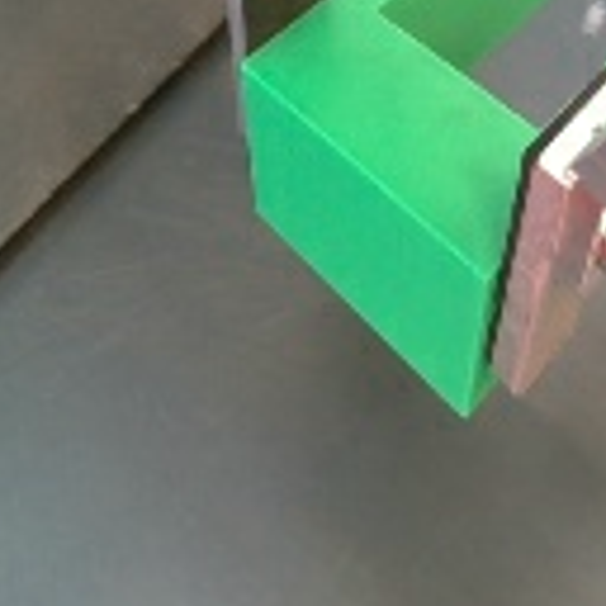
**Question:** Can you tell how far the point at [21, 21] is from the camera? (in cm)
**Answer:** About 25.9 centimetres from the camera.

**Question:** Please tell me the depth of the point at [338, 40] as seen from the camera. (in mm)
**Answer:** Maybe 156 millimetres.

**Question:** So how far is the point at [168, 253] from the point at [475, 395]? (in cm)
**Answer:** approx 14.3 centimetres

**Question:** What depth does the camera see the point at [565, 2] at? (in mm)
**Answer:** 305 millimetres or so.

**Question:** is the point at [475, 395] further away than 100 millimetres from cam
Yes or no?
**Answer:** Yes

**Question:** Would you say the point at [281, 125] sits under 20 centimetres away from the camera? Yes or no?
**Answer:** Yes

